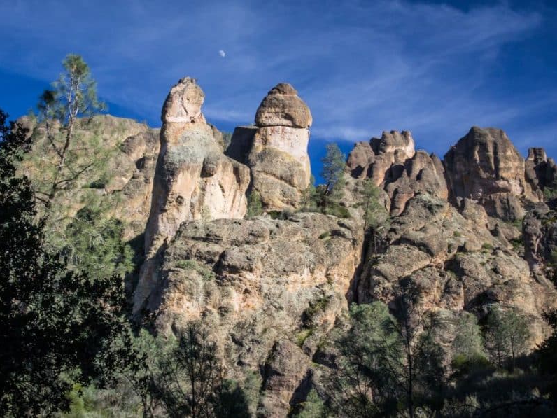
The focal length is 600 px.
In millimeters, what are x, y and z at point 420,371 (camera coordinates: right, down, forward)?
(6483, 7402, 27498)

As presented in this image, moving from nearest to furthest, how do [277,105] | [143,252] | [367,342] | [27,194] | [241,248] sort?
[27,194]
[367,342]
[241,248]
[143,252]
[277,105]

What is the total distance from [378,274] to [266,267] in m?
9.92

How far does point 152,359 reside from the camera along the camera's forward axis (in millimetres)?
30885

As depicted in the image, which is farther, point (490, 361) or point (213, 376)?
point (490, 361)

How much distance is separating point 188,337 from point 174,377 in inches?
189

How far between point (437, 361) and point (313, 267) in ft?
61.9

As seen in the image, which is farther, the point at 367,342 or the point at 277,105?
the point at 277,105

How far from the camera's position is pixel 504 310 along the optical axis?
149 feet

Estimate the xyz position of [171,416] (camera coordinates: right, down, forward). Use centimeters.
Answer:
(-464, 900, 2580)

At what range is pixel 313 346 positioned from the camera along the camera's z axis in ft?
136

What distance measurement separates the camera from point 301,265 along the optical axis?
46.9 metres

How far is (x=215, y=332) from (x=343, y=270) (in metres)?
14.6

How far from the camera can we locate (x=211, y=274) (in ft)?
143

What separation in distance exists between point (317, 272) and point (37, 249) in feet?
112

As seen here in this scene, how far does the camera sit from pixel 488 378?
111 ft

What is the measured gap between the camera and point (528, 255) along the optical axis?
68.7 m

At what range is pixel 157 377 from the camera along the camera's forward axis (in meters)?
29.6

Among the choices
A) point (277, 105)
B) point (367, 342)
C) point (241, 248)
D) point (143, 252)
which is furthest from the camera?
point (277, 105)

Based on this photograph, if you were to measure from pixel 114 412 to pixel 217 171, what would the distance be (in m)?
29.7

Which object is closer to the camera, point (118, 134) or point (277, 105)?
point (118, 134)

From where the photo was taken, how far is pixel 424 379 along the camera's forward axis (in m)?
30.2

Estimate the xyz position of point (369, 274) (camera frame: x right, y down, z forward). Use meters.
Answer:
(7.65, 5.52, 50.45)
